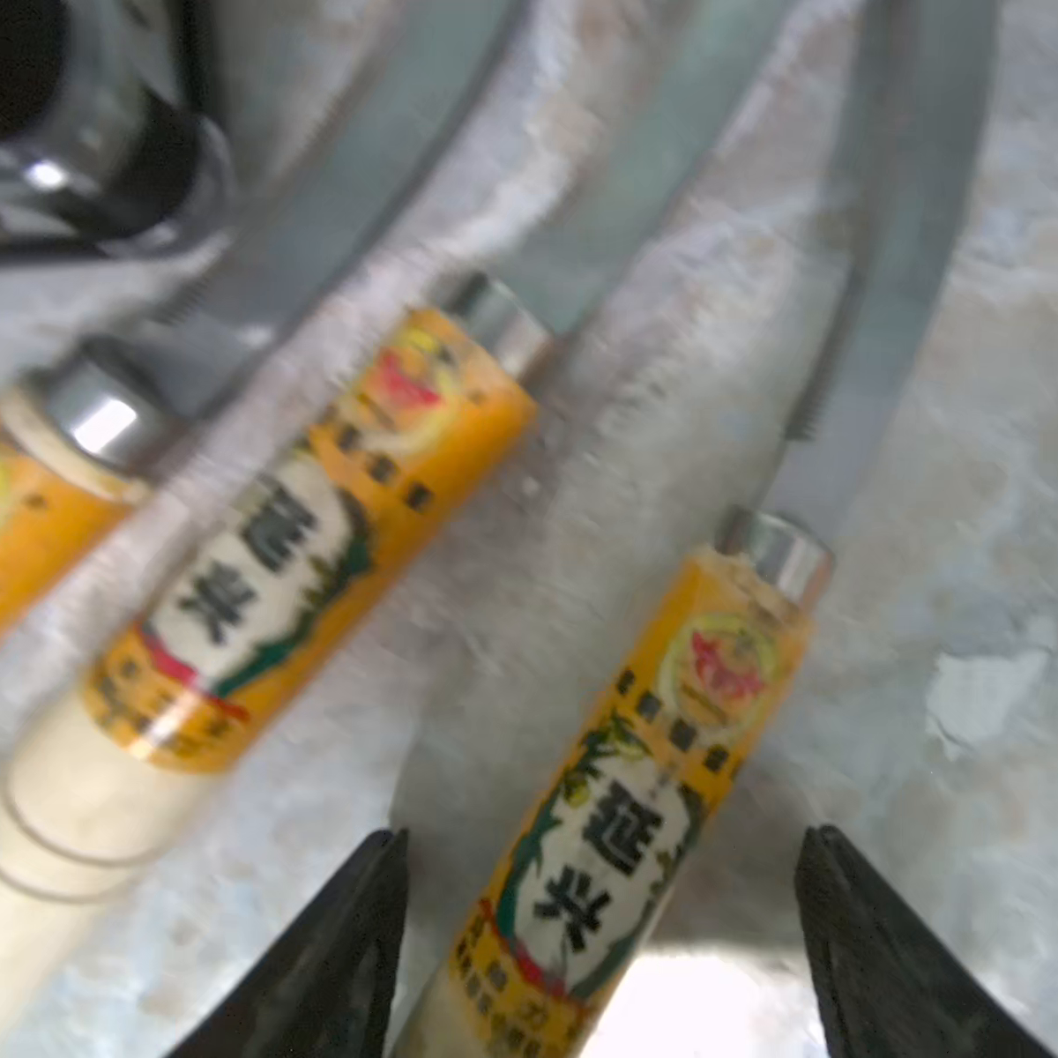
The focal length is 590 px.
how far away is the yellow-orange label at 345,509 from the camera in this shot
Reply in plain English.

In camera coordinates, the yellow-orange label at 345,509 has a depth of 7.6cm.

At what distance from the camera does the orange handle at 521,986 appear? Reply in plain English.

Seen from the camera, the orange handle at 521,986 lies at a depth of 7.6cm.

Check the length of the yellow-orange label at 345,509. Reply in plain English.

At full length, the yellow-orange label at 345,509 measures close to 6.5cm.

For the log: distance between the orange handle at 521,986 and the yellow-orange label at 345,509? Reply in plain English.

Between the orange handle at 521,986 and the yellow-orange label at 345,509, the distance is 6.1cm.

